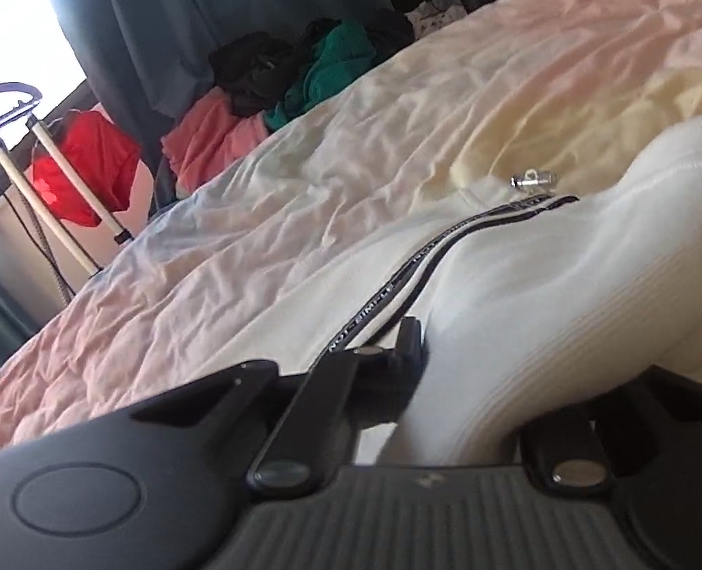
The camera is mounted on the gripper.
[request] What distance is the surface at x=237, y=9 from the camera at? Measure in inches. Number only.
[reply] 54.3
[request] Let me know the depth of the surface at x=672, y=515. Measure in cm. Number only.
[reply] 4.6
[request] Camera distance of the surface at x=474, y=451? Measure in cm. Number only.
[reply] 7.3
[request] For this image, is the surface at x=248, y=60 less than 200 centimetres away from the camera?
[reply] yes
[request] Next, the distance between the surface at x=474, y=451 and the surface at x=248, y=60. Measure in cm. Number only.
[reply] 147.9
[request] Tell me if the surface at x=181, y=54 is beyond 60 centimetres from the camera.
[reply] yes
